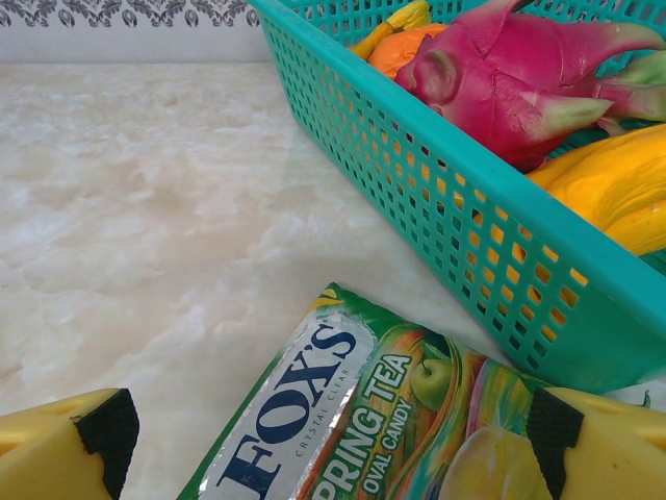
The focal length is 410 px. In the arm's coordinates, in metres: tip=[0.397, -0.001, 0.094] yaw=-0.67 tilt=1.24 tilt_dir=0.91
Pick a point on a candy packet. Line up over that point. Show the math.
Candy packet: at (364, 417)
Where the gripper would land: (336, 481)
Error right in the image ≈ 0.010 m
Error up in the image ≈ 0.022 m
Image right, in the arm's axes = (cos(yaw), sin(yaw)) = (cos(-0.67), sin(-0.67)) = (0.784, -0.621)
Image up, in the arm's axes = (-sin(yaw), cos(yaw)) = (0.621, 0.784)
Move = error right × image right + error up × image up = 0.010 × (0.784, -0.621) + 0.022 × (0.621, 0.784) = (0.022, 0.011) m
Target = tip + move = (0.397, -0.001) + (0.022, 0.011) = (0.419, 0.010) m
Length of the move = √(0.022² + 0.011²) = 0.025 m
Lined up to begin with (within 0.02 m)? 0.025 ≥ 0.02, so no
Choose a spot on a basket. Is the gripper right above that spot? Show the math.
Basket: at (437, 208)
Where the gripper would land: (336, 481)
Error right in the image ≈ 0.044 m
Error up in the image ≈ 0.099 m
Image right, in the arm's axes = (cos(yaw), sin(yaw)) = (cos(-0.67), sin(-0.67)) = (0.784, -0.621)
Image up, in the arm's axes = (-sin(yaw), cos(yaw)) = (0.621, 0.784)
Move = error right × image right + error up × image up = 0.044 × (0.784, -0.621) + 0.099 × (0.621, 0.784) = (0.096, 0.050) m
Target = tip + move = (0.397, -0.001) + (0.096, 0.050) = (0.493, 0.049) m
Length of the move = √(0.096² + 0.050²) = 0.108 m
Lined up (within 0.02 m)? 0.108 ≥ 0.02, so no
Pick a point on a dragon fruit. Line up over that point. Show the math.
Dragon fruit: at (510, 73)
Where the gripper would land: (336, 481)
Error right in the image ≈ 0.093 m
Error up in the image ≈ 0.180 m
Image right, in the arm's axes = (cos(yaw), sin(yaw)) = (cos(-0.67), sin(-0.67)) = (0.784, -0.621)
Image up, in the arm's axes = (-sin(yaw), cos(yaw)) = (0.621, 0.784)
Move = error right × image right + error up × image up = 0.093 × (0.784, -0.621) + 0.180 × (0.621, 0.784) = (0.185, 0.083) m
Target = tip + move = (0.397, -0.001) + (0.185, 0.083) = (0.582, 0.082) m
Length of the move = √(0.185² + 0.083²) = 0.203 m
Lined up to begin with (within 0.02 m)? 0.203 ≥ 0.02, so no
